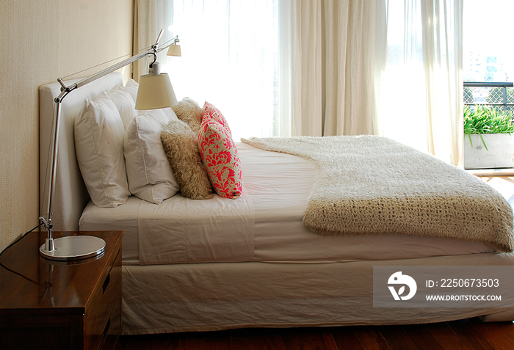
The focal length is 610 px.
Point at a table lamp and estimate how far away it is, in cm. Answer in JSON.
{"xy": [145, 100], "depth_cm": 208.1}
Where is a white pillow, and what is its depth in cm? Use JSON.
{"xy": [101, 152], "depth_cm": 238.6}
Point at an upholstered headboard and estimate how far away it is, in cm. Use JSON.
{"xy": [65, 155], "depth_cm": 228.7}
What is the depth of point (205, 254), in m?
2.364
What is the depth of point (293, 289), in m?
2.405
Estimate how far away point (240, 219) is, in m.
2.382
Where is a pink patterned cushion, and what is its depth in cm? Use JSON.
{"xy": [220, 158], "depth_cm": 255.5}
